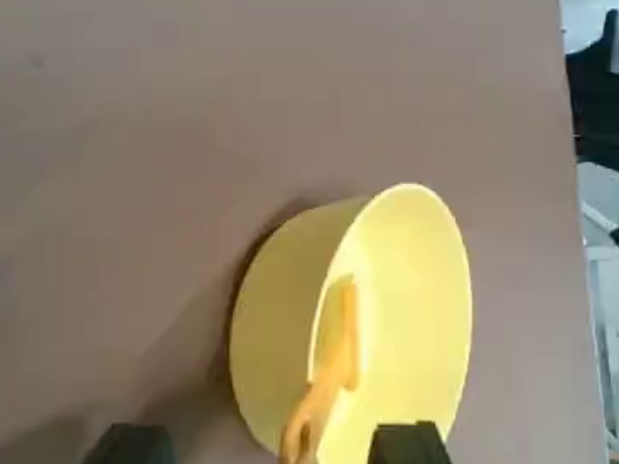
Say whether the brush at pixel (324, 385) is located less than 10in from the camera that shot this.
Yes.
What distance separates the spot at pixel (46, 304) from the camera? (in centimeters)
~17.2cm.
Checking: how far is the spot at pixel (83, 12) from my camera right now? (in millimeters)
~178mm.
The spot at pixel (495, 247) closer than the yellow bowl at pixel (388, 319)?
No.
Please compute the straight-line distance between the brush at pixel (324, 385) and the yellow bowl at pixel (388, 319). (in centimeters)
~10.3cm.
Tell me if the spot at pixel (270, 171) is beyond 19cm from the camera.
Yes.
